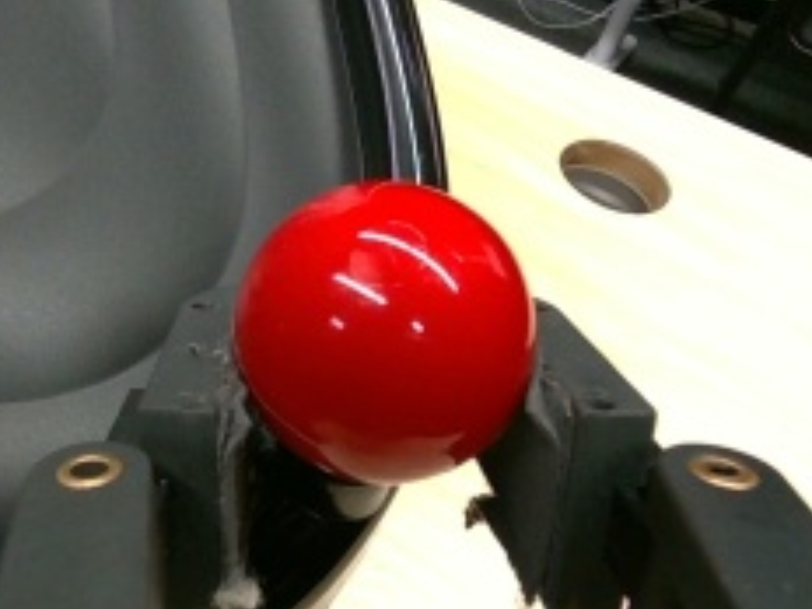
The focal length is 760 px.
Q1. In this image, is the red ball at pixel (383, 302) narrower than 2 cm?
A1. no

